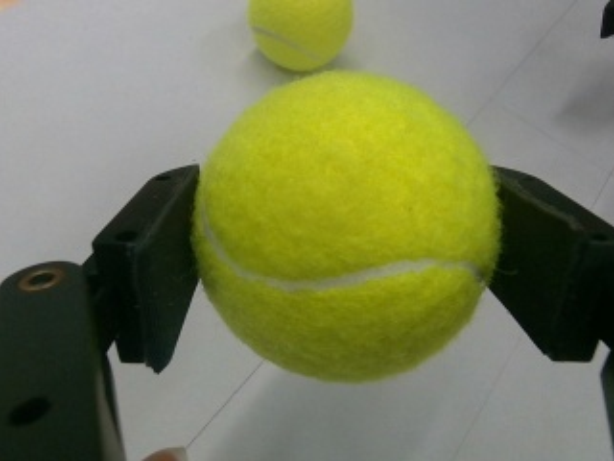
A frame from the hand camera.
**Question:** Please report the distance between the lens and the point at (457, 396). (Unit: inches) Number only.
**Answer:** 7.7

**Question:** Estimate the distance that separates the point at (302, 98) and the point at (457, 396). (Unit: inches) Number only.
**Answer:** 6.7

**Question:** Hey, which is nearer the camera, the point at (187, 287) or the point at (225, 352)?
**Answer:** point at (187, 287)

